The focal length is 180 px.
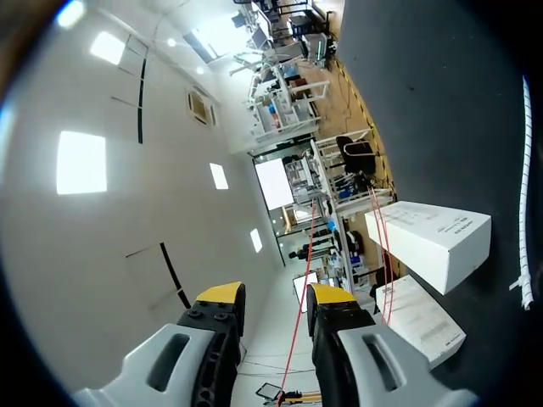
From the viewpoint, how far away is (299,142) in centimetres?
571.9

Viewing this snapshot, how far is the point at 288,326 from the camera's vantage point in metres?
2.97

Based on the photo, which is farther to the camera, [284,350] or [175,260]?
[284,350]

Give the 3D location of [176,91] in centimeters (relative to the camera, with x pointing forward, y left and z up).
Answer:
(247.9, 191.3, 222.7)

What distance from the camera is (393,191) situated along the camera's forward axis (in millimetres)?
1659

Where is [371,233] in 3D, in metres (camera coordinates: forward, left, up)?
(0.372, -0.221, -0.060)

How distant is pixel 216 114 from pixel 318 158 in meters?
3.80

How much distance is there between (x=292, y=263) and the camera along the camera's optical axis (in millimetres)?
6186

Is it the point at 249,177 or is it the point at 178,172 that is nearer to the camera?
the point at 178,172

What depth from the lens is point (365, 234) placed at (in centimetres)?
320.8

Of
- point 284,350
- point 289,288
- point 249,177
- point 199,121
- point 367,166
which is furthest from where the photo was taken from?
point 249,177

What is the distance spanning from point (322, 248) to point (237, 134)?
3.77 m

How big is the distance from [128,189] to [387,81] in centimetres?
212.4

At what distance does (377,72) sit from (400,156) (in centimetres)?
19.5

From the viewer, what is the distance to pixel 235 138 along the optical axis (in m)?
4.60

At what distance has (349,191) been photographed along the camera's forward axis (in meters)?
3.46

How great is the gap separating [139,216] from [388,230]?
2051 mm

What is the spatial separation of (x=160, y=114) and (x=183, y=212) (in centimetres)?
160.4

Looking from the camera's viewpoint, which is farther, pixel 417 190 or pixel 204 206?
pixel 204 206

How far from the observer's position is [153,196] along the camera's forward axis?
177.8 centimetres

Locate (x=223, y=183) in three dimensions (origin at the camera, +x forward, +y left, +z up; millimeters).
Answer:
(3854, 1174, 537)

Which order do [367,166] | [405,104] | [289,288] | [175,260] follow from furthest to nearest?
[289,288], [175,260], [367,166], [405,104]

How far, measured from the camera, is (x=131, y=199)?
1417mm
